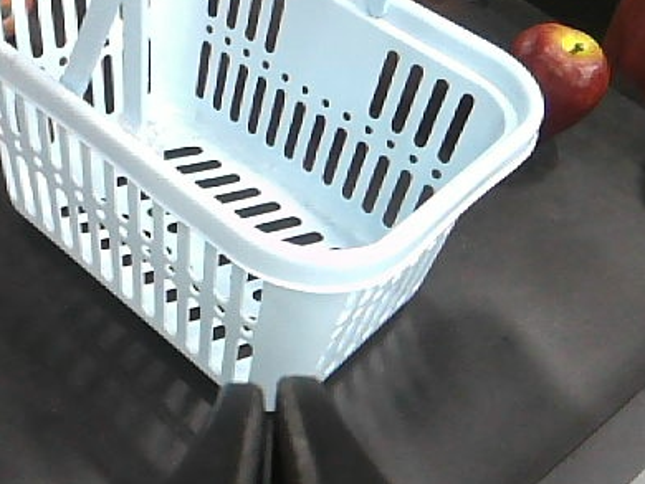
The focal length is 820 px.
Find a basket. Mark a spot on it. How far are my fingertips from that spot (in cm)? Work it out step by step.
Where the fingertips would meet: pixel (274, 440), depth ≈ 12.0 cm
Basket: pixel (247, 132), depth ≈ 54.6 cm
Forward = object depth − fingertip depth = 54.6 − 12.0 = 42.6 cm
Right of the fingertips ≈ -1.7 cm
Down from the fingertips ≈ -9.9 cm
Total distance = √(forward² + right² + down²) = √(42.6² + (-1.7)² + (-9.9)²) = 43.8 cm
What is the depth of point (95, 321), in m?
0.452
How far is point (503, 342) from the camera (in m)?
0.485
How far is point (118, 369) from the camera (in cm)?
43.3
